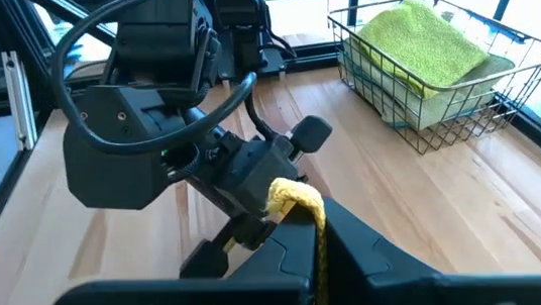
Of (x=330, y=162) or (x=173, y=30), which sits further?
(x=330, y=162)

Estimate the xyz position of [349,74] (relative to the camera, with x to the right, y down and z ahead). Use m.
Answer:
(0.141, -0.139, 0.575)

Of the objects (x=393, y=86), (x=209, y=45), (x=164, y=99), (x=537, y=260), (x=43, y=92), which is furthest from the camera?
(x=43, y=92)

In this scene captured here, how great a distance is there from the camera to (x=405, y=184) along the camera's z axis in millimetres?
417

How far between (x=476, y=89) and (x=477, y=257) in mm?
258

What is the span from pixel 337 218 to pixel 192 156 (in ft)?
0.47

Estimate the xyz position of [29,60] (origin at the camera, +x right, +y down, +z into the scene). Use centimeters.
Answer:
(-39.4, -15.1, 55.2)

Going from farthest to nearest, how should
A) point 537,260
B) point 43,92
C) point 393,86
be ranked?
point 43,92, point 393,86, point 537,260

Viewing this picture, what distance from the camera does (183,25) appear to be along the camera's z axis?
0.23 m

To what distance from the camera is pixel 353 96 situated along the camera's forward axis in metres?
0.58

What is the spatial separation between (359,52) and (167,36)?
0.36m

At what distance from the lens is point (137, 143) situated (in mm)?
176

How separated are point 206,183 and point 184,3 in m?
0.13

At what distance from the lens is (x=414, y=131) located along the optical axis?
497 mm

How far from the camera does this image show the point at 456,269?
1.070 feet

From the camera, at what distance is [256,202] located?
22.9cm

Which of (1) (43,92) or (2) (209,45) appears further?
(1) (43,92)

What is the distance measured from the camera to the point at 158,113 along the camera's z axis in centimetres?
20.5

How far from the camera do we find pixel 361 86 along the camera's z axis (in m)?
0.55

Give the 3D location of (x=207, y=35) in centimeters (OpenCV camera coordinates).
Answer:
(-4.7, -8.7, 24.8)

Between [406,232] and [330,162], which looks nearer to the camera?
[406,232]

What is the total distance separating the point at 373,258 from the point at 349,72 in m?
0.55

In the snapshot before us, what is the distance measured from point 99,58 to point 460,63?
0.70m
